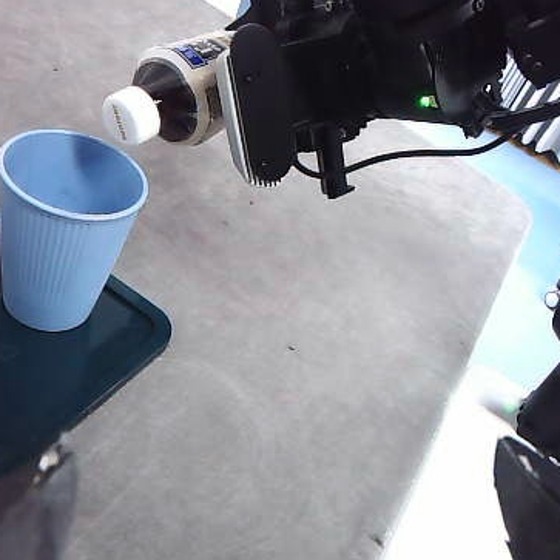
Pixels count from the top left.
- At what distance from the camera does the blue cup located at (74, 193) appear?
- 46.9 centimetres
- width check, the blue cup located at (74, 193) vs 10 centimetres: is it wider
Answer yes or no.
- no
